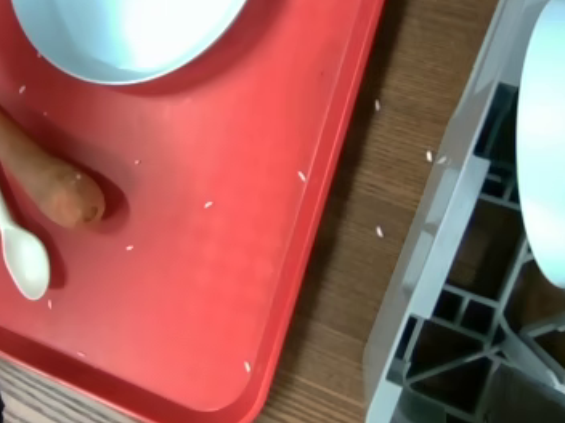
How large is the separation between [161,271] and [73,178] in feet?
0.268

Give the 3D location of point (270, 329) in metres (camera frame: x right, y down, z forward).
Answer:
(-0.008, 0.071, 0.315)

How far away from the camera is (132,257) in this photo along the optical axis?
1.116ft

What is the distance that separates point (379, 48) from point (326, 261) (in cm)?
13.0

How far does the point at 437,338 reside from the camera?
0.293m

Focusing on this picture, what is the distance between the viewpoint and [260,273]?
0.323m

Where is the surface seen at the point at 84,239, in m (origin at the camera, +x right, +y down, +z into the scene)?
(-0.136, 0.019, 0.347)

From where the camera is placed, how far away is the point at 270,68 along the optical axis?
0.321 metres

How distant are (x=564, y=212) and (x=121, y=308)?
10.52 inches

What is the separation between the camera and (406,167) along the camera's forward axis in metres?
0.308

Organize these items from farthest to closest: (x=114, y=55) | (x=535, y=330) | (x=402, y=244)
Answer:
(x=114, y=55) > (x=402, y=244) > (x=535, y=330)

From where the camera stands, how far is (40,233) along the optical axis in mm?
355

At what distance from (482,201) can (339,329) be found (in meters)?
0.110

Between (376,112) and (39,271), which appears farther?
(39,271)

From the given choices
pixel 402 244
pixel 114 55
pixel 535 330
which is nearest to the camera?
pixel 535 330

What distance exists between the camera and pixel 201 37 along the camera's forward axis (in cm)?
32.5

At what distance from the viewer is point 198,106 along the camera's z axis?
0.330 meters

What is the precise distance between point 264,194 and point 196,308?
0.085 metres

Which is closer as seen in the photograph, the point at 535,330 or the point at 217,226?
the point at 535,330

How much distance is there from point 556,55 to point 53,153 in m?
0.306

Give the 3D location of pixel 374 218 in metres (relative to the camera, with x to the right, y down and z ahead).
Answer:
(0.053, 0.004, 0.312)

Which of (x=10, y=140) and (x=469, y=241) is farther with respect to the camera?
(x=10, y=140)

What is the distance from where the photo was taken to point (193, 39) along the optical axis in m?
0.327
